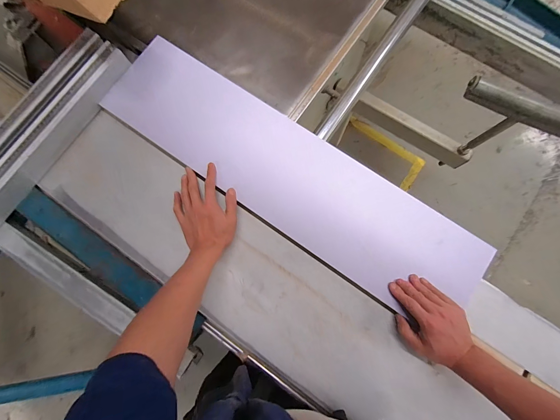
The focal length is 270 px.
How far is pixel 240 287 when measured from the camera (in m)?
0.53

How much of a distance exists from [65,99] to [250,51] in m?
0.40

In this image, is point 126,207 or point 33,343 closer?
point 126,207

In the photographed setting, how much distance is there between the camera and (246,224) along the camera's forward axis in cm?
55.1

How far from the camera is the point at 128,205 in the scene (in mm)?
577

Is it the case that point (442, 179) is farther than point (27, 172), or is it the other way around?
point (442, 179)

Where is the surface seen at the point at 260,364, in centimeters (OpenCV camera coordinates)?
(-3.8, 29.8, 52.1)

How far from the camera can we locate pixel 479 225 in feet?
4.32

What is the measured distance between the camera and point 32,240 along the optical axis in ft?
1.80

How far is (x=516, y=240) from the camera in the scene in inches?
51.11

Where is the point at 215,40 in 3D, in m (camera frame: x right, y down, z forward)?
(-0.148, -0.390, 0.621)

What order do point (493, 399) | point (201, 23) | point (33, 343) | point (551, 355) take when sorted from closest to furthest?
point (493, 399), point (551, 355), point (201, 23), point (33, 343)

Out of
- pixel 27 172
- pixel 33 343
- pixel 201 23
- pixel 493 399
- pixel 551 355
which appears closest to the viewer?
pixel 493 399

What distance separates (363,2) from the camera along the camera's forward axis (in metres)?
0.63

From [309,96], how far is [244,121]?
0.16 meters

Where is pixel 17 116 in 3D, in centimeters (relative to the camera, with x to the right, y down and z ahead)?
(-51.5, -18.3, 53.1)

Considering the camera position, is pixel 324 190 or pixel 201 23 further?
pixel 201 23

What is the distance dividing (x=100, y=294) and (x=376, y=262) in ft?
1.80

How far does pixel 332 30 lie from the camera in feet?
2.04

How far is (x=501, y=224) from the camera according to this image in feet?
4.31

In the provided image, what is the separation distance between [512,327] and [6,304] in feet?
5.89

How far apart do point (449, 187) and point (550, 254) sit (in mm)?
549

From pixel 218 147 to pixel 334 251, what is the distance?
318 millimetres
